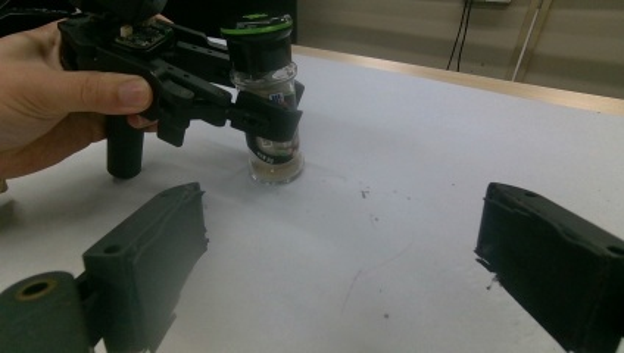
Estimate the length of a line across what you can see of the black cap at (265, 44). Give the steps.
True size ≈ 3.4 cm
Edges: (228, 44), (289, 44)
Size in pixels = 289 - 228 = 61 px
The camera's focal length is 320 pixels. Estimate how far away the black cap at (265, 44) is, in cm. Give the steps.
Distance = focal length * true size / size in pixels = 320 * 3.4 / 61 = 17.8 cm
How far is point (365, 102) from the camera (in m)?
0.333
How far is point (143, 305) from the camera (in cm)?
6.3
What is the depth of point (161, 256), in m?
0.070
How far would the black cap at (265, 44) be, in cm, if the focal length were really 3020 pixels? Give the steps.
Distance = focal length * true size / size in pixels = 3020 * 3.4 / 61 = 168.3 cm
